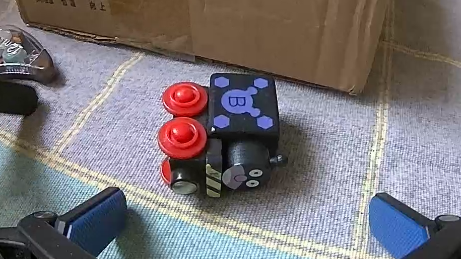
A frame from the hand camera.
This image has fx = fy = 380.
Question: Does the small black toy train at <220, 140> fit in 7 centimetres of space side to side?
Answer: Yes

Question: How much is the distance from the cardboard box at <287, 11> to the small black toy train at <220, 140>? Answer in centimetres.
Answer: 7.0 centimetres

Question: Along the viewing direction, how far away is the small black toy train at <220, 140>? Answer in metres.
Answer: 0.146 metres

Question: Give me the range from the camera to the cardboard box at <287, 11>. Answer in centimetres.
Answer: 17.2 centimetres

